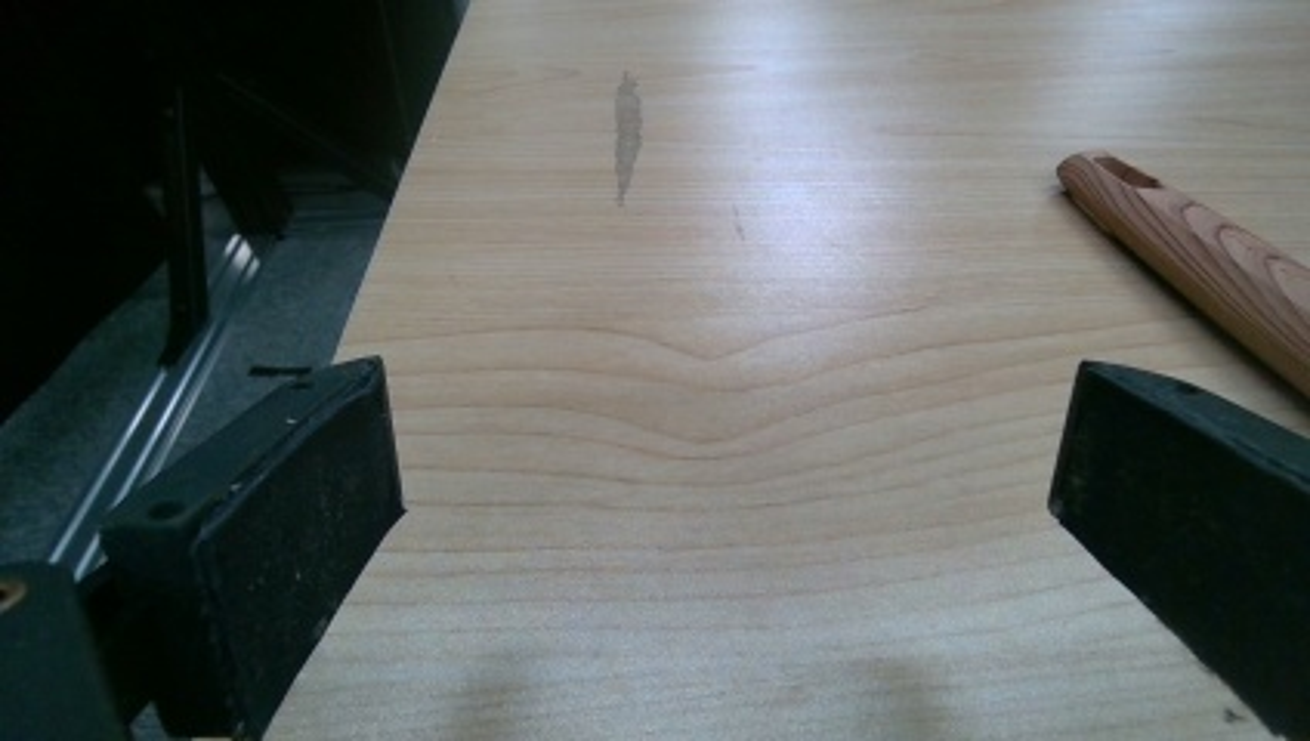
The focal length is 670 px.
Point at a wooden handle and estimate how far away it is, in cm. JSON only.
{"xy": [1206, 254], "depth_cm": 16.6}
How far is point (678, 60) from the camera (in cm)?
27.3
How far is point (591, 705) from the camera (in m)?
0.110
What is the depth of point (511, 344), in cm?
16.6
